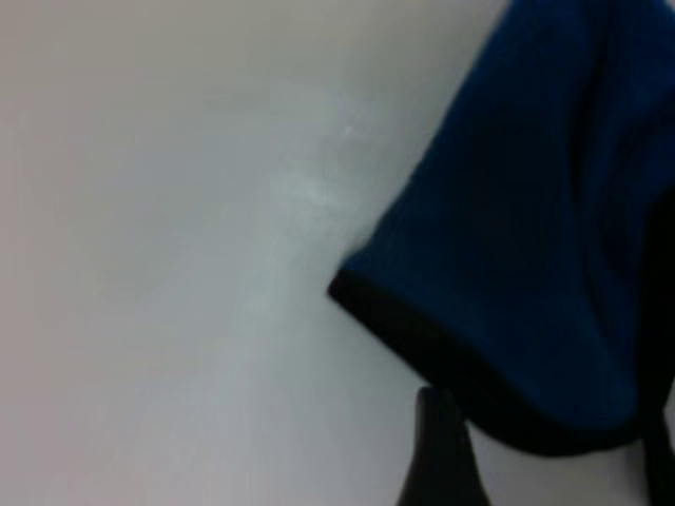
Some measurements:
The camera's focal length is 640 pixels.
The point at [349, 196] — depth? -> approximately 197 millimetres
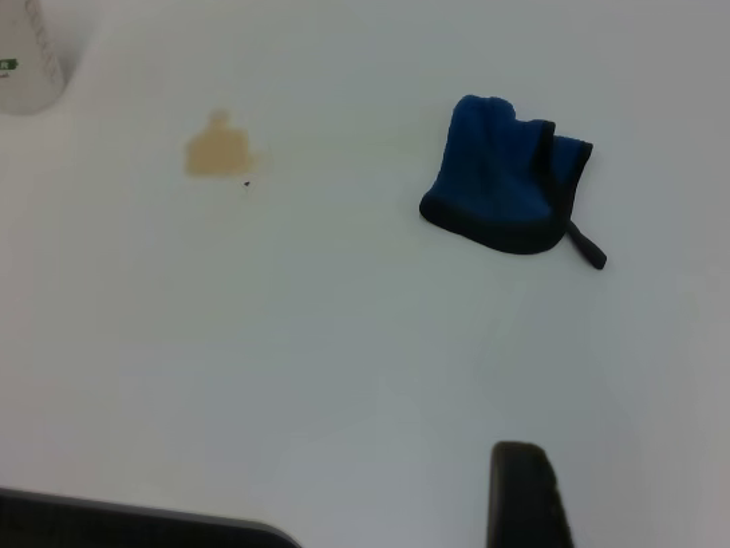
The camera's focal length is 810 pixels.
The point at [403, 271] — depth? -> approximately 558 millimetres
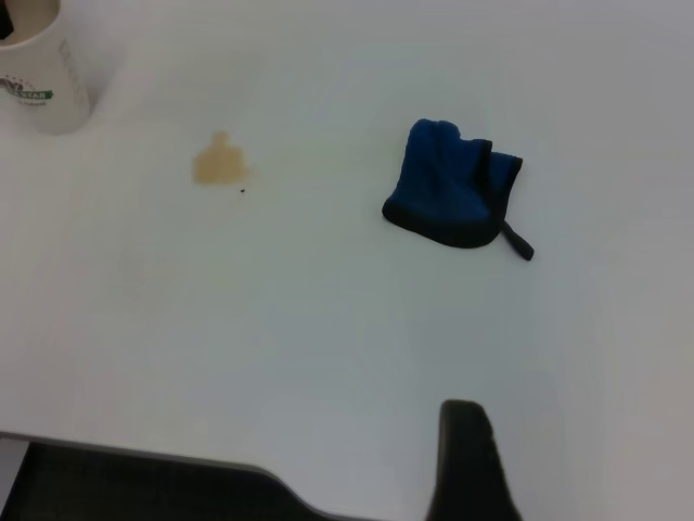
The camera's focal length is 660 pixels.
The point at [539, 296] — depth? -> approximately 534 millimetres
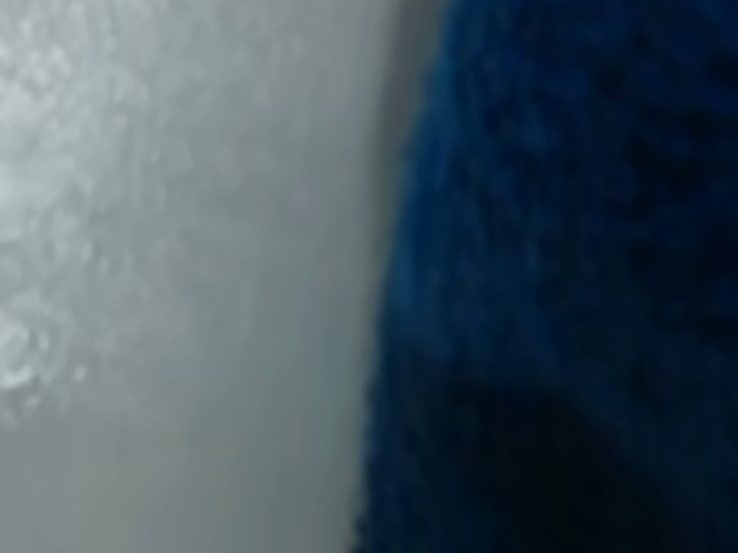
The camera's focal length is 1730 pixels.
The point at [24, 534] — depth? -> approximately 120 millimetres
